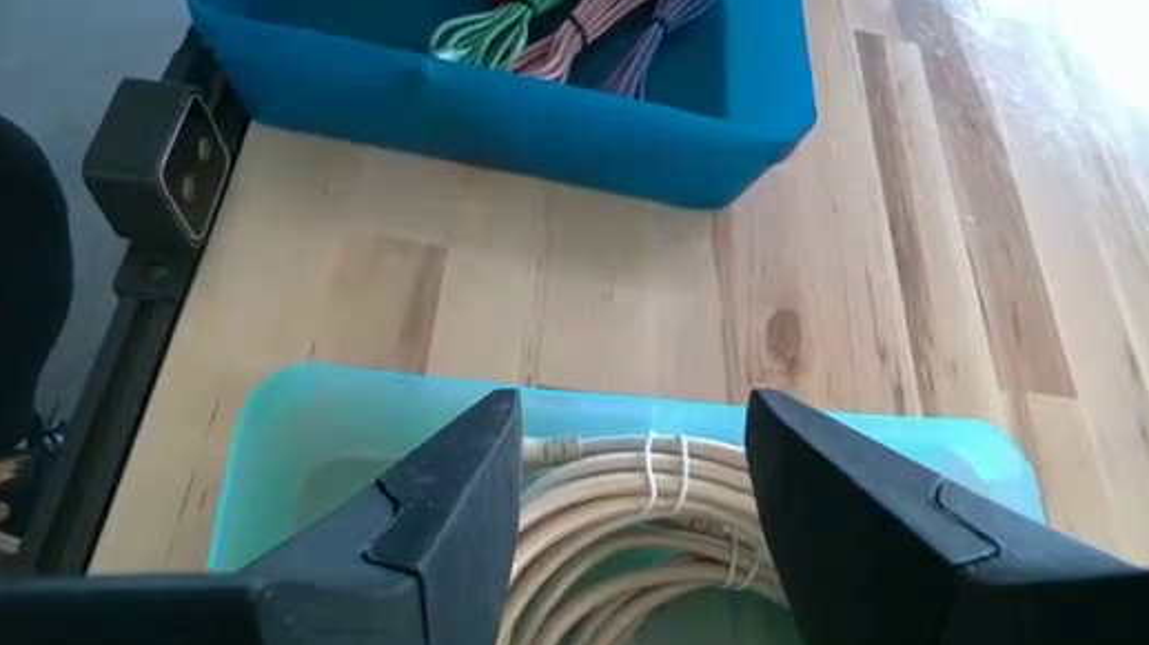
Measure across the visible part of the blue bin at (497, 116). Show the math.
True size: about 25.4 cm
Edges: (211, 50), (808, 50)
Size in the image = 808 - 211 = 597 px
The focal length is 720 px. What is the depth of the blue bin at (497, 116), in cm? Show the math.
Depth = focal length * true size / size in the image = 720 * 25.4 / 597 = 30.6 cm
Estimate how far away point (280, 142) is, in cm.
31.9
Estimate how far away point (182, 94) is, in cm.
26.1
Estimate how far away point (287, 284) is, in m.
0.29
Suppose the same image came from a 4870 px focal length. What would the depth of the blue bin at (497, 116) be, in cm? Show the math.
Depth = focal length * true size / size in the image = 4870 * 25.4 / 597 = 207.2 cm
